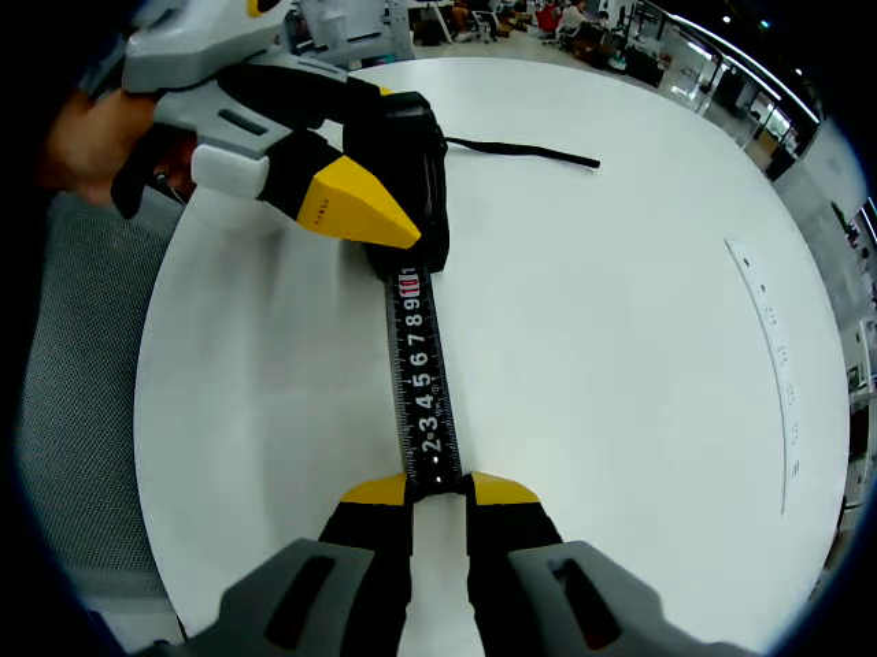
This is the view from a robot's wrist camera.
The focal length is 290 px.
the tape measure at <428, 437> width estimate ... 1 in.
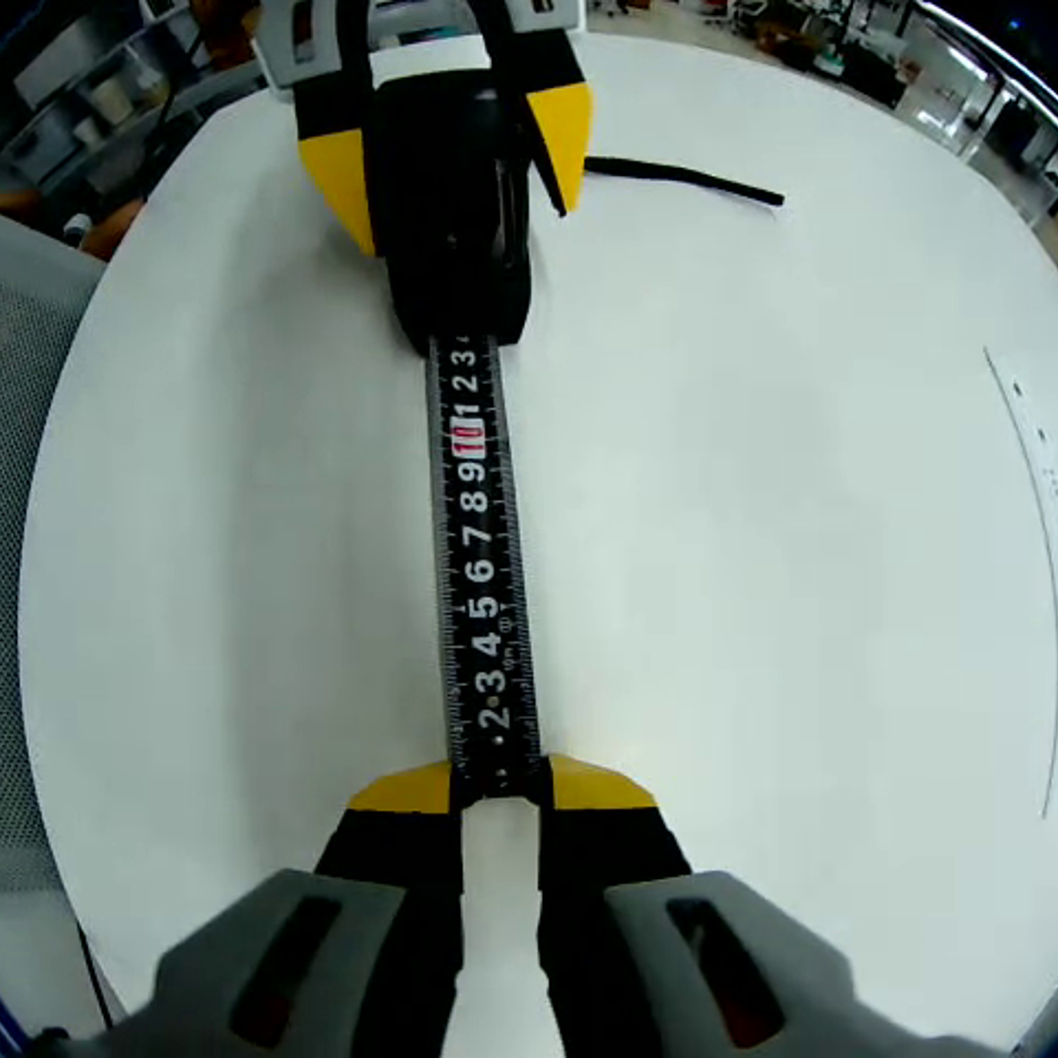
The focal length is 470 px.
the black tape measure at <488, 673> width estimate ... 1 in.
